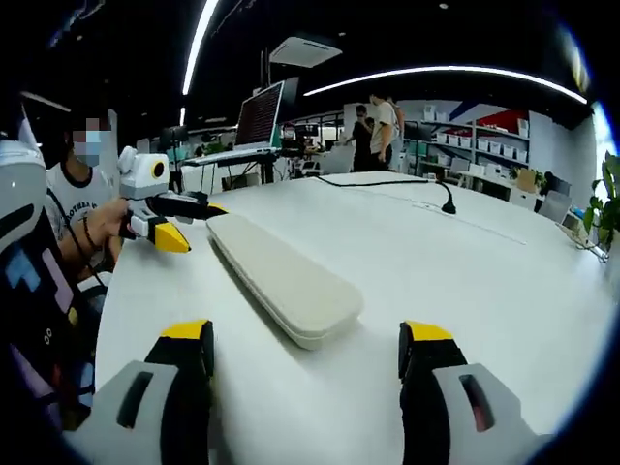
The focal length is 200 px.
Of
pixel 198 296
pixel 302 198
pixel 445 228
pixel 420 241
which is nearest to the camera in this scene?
pixel 198 296

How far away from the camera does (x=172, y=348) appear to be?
2.63 inches

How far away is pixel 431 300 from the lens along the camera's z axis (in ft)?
0.496

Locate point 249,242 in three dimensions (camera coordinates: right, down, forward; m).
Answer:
(-0.059, 0.010, 0.203)

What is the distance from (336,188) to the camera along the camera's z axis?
1.901 ft

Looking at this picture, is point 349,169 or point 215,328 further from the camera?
point 349,169

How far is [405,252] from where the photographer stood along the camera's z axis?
0.766 feet

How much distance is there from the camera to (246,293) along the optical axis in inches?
6.72

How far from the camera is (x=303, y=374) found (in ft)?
0.329

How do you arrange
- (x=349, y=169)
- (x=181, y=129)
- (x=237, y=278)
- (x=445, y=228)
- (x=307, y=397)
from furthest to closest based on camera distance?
(x=181, y=129)
(x=349, y=169)
(x=445, y=228)
(x=237, y=278)
(x=307, y=397)

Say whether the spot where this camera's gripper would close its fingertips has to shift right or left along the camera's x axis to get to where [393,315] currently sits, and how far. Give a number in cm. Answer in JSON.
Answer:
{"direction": "right", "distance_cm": 5.6}

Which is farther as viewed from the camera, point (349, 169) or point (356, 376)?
point (349, 169)

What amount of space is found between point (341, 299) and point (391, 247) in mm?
148

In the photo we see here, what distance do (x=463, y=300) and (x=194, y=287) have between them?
0.259m

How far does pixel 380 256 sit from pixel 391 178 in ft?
2.265

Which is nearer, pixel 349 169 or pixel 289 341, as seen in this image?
pixel 289 341

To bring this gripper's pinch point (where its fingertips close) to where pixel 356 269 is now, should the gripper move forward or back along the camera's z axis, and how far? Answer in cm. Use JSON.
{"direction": "forward", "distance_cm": 7.6}

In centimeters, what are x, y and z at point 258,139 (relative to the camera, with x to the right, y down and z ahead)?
(-17.2, -32.2, 64.6)

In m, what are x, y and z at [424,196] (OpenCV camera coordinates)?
(0.340, -0.106, 0.519)

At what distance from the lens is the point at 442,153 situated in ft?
12.258

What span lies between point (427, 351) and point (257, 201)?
446mm

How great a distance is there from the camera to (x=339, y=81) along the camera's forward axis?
3.500 m

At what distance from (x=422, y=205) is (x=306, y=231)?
305mm

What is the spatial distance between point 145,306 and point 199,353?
0.415ft

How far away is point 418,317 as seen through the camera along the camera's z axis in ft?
0.447

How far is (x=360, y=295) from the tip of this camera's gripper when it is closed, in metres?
0.028

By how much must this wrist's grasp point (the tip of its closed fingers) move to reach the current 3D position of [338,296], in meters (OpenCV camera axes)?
(0.009, -0.013, 0.001)
